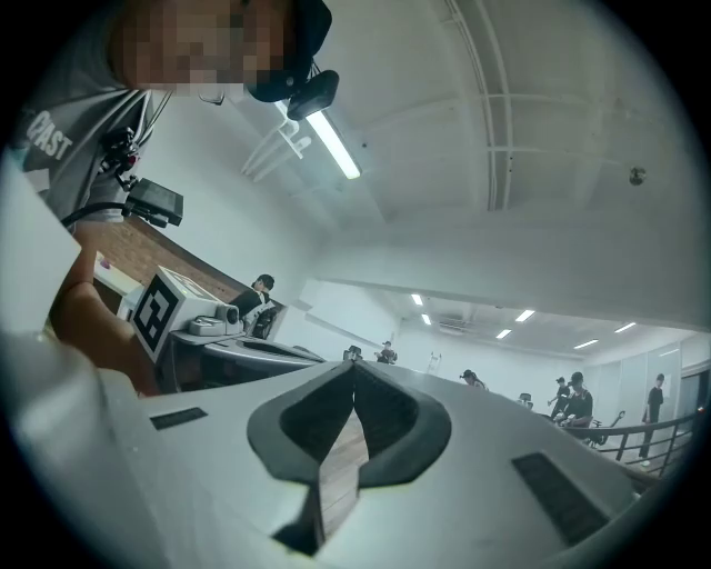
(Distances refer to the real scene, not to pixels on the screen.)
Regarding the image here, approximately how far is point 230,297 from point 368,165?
2912mm

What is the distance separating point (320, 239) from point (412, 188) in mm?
2099

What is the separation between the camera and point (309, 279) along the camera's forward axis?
3.189 m

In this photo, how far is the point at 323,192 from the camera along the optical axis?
267.0 cm

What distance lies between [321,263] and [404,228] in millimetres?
1728

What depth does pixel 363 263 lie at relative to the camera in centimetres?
275.1

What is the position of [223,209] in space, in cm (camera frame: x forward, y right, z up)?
(199.5, -198.5, 109.6)

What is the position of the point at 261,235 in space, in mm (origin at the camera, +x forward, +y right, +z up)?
(2532, -1596, 802)

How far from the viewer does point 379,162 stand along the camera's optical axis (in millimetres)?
2027

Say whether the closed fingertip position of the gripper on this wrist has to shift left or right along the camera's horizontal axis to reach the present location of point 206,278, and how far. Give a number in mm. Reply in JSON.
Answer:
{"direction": "left", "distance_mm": 2212}

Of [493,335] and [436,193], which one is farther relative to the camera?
[493,335]

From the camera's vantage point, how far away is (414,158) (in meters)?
1.797

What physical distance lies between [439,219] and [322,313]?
2.977 metres

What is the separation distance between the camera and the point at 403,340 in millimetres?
6474

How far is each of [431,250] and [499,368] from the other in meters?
5.916

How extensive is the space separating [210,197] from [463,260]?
3.612m

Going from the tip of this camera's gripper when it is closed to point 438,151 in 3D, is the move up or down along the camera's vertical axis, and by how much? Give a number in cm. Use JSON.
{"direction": "up", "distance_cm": 165.6}

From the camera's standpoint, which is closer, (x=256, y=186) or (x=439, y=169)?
(x=439, y=169)

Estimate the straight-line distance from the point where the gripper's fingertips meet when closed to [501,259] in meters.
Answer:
2.398

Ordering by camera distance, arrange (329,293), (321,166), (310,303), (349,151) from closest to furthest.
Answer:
(349,151) < (321,166) < (310,303) < (329,293)

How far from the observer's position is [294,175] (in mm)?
2359

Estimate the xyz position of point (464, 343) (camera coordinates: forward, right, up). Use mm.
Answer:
(5491, 4082, -2312)

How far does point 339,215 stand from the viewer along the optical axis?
10.358 ft

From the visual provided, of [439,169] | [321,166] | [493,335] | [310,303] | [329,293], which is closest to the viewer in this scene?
[439,169]

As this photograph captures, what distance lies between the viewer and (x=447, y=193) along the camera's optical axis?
210.7 centimetres

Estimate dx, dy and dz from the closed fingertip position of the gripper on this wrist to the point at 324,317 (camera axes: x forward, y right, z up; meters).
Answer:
(3.670, -0.730, -0.742)

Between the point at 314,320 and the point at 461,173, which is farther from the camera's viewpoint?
the point at 314,320
